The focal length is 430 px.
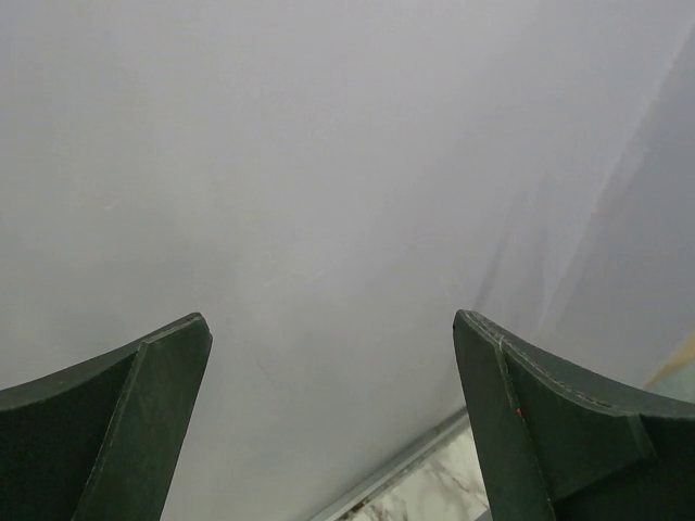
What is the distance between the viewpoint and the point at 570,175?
1.620 ft

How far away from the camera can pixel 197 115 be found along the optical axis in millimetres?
198

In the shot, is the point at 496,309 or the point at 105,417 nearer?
the point at 105,417

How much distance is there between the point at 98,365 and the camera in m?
0.09

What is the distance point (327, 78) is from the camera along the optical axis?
0.757ft

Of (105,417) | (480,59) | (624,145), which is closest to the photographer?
(105,417)

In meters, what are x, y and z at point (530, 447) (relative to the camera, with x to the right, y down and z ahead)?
(0.037, 0.037, 0.087)

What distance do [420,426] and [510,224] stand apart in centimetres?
39.0

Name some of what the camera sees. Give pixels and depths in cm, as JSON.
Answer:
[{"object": "bare wall", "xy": [327, 163], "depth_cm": 26.1}]

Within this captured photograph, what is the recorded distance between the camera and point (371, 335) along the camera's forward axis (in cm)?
40.6

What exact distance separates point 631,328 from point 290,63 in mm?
692

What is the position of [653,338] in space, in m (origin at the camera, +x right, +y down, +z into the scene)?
(0.466, 0.111, 0.650)

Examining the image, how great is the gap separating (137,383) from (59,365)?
168 mm

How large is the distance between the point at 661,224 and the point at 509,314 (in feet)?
0.80

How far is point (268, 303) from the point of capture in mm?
297

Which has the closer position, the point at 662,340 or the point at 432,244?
the point at 432,244

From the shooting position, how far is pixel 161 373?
109 mm

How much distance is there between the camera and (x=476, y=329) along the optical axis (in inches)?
4.84
